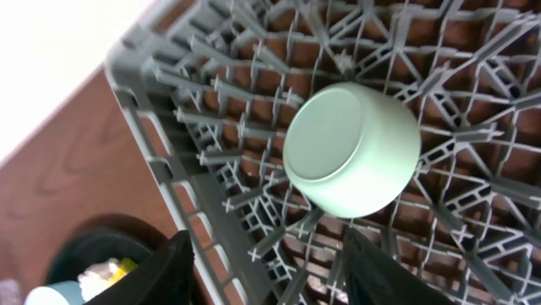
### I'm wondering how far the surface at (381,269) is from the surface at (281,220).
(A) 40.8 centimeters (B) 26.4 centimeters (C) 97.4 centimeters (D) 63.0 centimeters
B

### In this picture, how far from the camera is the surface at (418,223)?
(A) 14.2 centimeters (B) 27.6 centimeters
B

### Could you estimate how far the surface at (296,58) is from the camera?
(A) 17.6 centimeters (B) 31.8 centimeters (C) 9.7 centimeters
B

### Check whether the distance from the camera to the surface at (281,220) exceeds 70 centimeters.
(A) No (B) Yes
A

